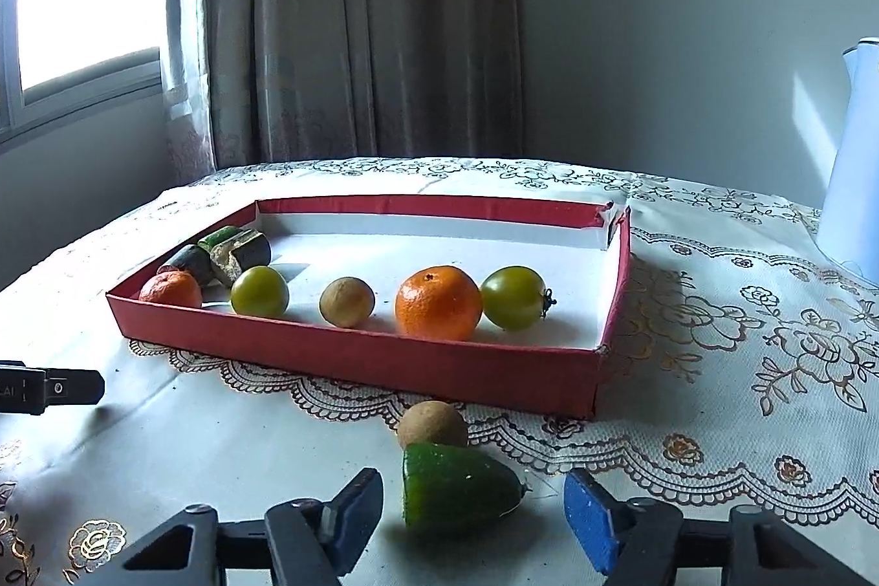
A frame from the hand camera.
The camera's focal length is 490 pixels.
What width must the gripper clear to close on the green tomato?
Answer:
Best guess: 0.035m.
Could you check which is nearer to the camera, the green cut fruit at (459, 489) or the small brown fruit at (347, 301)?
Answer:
Pretty sure it's the green cut fruit.
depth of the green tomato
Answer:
I'd say 0.240m.
